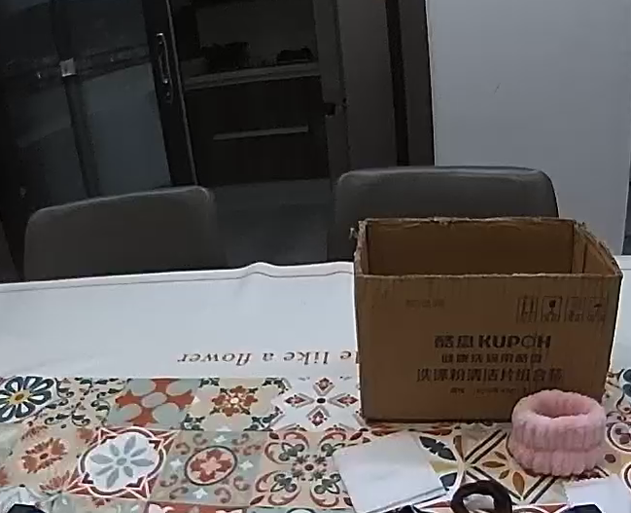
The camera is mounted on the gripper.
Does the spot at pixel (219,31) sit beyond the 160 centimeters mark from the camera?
Yes
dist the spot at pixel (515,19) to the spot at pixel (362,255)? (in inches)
Approx. 47.1 inches
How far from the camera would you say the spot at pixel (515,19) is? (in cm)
Approx. 143.7 centimeters
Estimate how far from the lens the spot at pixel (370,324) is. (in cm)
Approx. 49.4 centimeters
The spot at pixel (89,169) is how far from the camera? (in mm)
Approx. 1864 millimeters
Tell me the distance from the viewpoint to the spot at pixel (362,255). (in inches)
Approx. 21.4 inches
